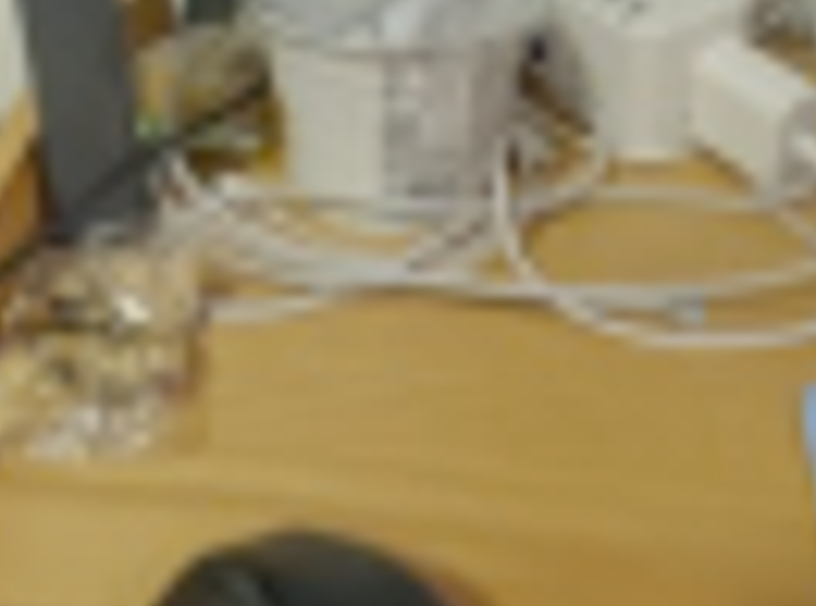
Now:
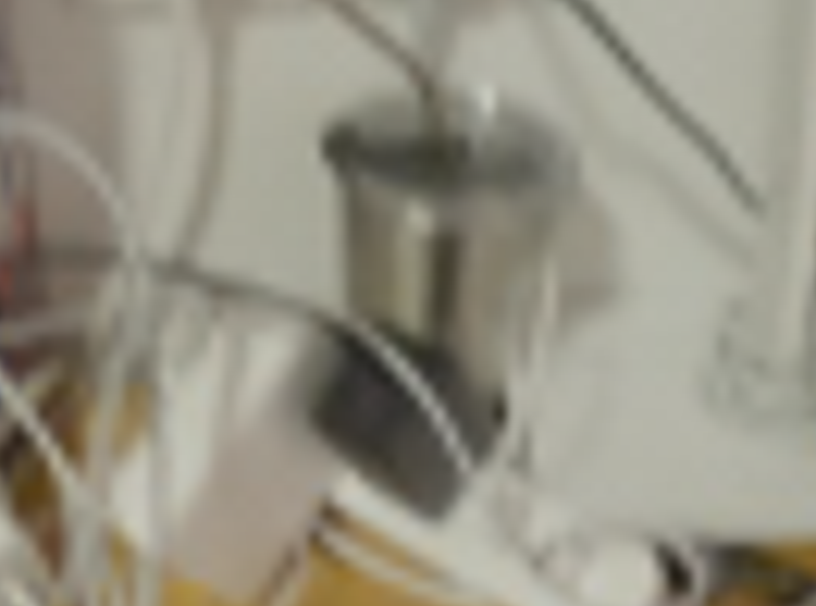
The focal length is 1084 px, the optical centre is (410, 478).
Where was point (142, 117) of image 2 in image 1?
out of view
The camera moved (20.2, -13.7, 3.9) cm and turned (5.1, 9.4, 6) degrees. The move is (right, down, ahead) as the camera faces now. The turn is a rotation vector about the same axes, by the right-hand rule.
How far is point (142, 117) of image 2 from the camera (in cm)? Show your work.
Same point in image 1: out of view, so can't triangulate
Depth ~ 41.2 cm
